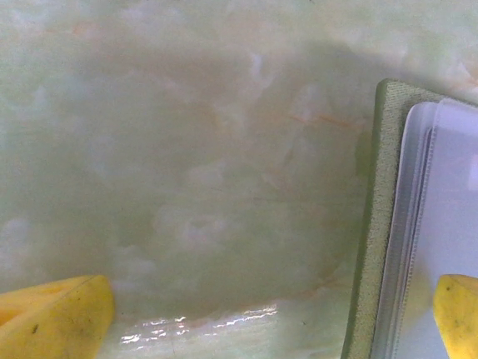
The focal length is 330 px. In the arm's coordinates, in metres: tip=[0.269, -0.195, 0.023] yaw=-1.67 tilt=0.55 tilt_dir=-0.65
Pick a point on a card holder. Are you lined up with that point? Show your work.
Card holder: pixel (379, 219)
Spot straight below the gripper: (259, 258)
Error right in the image ~ 0.032 m
Error up in the image ~ 0.014 m
Image right, in the arm's axes = (cos(yaw), sin(yaw)) = (cos(-1.67), sin(-1.67)) = (-0.099, -0.995)
Image up, in the arm's axes = (-sin(yaw), cos(yaw)) = (0.995, -0.099)
Move = error right * image right + error up * image up = 0.032 * (-0.099, -0.995) + 0.014 * (0.995, -0.099) = (0.011, -0.033) m
Goal = tip + move = (0.269, -0.195) + (0.011, -0.033) = (0.280, -0.228) m
Distance to move = sqrt(0.011**2 + (-0.033)**2) = 0.035 m
Lined up (within 0.02 m)? 0.035 >= 0.02, so no
